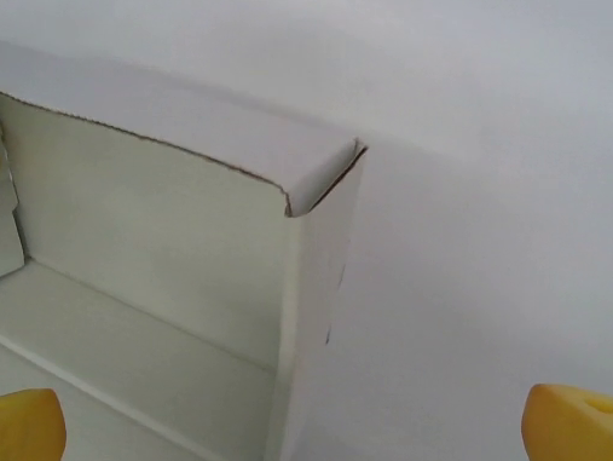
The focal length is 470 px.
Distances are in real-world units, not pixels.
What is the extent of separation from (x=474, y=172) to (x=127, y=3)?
24.5 centimetres

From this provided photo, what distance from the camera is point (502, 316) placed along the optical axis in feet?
0.683

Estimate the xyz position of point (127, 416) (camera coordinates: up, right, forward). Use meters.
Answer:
(-0.078, -0.075, 0.195)

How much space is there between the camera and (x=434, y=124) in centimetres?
25.4

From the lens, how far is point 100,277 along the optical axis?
0.223 meters

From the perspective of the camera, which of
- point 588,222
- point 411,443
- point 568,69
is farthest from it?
point 568,69

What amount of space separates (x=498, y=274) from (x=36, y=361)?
212 millimetres

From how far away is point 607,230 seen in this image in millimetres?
224

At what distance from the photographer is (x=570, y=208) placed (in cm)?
23.0

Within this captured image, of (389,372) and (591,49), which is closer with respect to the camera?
(389,372)

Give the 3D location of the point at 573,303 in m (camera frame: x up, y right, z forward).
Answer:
(-0.032, 0.117, 0.210)

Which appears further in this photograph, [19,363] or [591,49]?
[591,49]

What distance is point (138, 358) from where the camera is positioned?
0.676 ft

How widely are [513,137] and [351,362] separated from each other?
0.145 m

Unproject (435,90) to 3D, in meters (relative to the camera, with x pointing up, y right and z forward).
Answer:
(0.078, 0.072, 0.264)

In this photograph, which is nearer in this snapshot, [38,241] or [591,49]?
[38,241]

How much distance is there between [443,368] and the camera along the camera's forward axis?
0.199m

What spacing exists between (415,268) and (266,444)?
3.94 inches

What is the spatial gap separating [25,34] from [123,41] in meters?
0.068

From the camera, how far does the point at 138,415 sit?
0.195m

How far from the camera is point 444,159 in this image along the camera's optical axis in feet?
0.802

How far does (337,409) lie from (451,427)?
0.149ft

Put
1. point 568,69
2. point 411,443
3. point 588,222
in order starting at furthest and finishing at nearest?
1. point 568,69
2. point 588,222
3. point 411,443
